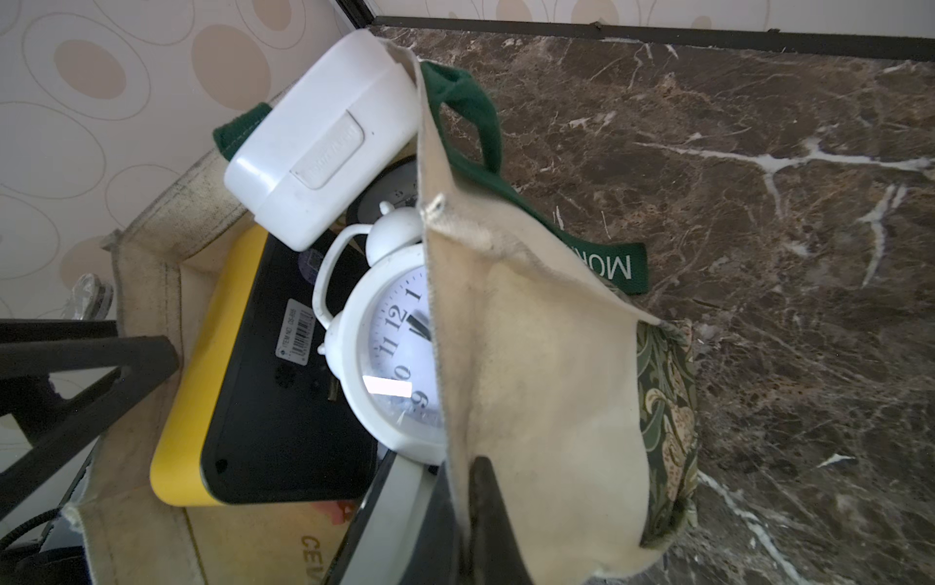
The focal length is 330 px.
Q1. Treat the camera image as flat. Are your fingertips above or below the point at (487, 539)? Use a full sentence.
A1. In the camera image, the fingertips are above the point at (487, 539).

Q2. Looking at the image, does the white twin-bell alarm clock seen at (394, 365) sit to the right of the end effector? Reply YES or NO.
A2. NO

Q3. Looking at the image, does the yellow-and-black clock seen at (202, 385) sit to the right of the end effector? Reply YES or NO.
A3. NO

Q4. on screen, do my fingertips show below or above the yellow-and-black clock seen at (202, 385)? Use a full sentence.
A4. The fingertips appear below the yellow-and-black clock seen at (202, 385) in the photo.

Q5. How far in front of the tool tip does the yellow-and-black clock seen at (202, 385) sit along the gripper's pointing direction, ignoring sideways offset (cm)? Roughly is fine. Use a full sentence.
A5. The gripper's remaining advance to be level with the yellow-and-black clock seen at (202, 385) is 5 cm.

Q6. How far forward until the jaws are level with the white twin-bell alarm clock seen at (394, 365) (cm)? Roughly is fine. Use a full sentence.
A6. Only counting the approach direction, the white twin-bell alarm clock seen at (394, 365) is forward of the fingertip plane by 5 cm.

